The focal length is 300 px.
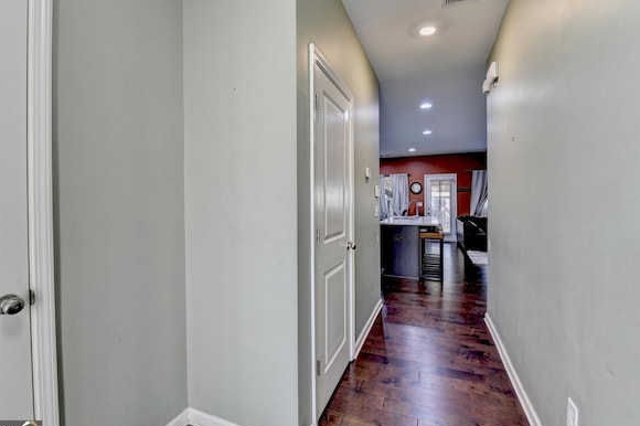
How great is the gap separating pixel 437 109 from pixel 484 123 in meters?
1.34

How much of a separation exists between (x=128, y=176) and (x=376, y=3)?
2.03m

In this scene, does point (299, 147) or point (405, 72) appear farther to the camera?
point (405, 72)

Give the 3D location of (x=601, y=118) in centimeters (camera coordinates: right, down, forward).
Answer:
(97, -32, 99)

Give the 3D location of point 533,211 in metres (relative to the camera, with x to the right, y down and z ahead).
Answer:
(1.24, -0.01, 1.68)

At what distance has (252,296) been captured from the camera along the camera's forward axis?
1521 millimetres

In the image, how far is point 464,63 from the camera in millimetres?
3070

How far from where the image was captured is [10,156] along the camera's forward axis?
99 cm

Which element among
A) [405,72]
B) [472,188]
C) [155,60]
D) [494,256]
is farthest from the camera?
[472,188]

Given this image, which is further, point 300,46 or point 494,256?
point 494,256

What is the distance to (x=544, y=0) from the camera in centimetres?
147

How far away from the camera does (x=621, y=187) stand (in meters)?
0.89

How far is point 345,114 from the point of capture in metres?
2.19

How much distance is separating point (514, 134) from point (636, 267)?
147 centimetres

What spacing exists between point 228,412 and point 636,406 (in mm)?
1666

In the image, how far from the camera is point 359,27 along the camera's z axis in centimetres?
243

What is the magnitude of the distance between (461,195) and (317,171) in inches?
330

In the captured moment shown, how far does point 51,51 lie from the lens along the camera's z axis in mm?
1068

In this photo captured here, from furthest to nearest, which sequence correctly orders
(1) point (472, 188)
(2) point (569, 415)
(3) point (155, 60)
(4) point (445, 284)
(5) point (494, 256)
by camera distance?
1. (1) point (472, 188)
2. (4) point (445, 284)
3. (5) point (494, 256)
4. (3) point (155, 60)
5. (2) point (569, 415)

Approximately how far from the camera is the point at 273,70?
1421mm

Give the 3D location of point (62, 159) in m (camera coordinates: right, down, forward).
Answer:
(-0.97, -0.20, 1.13)

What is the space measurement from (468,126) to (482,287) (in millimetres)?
3085
